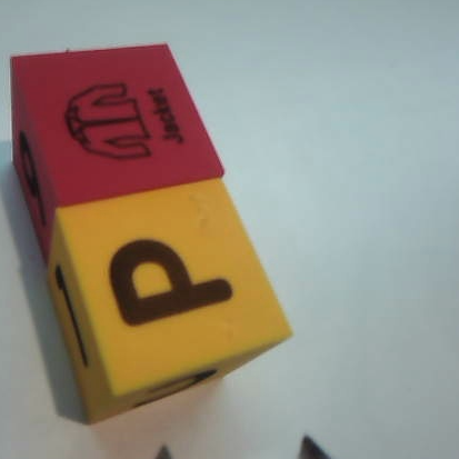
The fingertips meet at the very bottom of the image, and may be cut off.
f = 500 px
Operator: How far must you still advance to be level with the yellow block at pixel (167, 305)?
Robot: About 4.2 centimeters.
